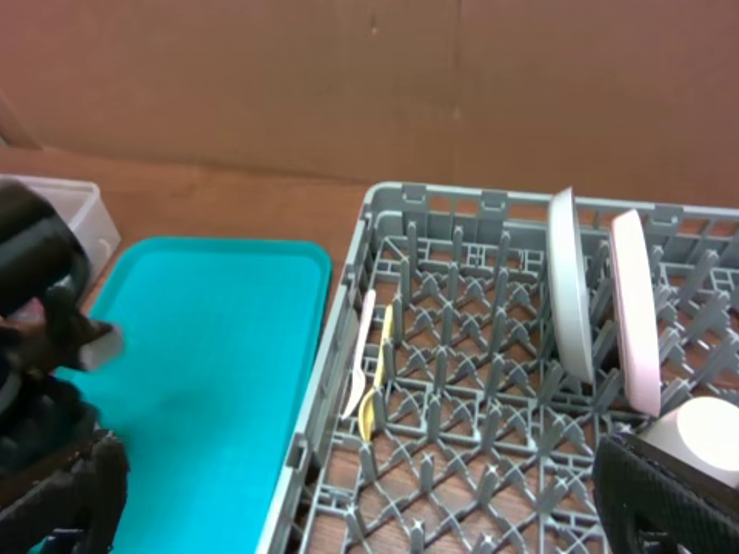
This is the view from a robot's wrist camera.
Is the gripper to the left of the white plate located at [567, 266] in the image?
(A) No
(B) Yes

B

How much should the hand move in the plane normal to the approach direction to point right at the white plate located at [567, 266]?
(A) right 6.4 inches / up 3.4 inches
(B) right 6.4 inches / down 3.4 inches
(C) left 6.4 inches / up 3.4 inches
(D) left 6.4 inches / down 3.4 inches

B

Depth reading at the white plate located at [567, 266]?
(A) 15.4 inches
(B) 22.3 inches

A

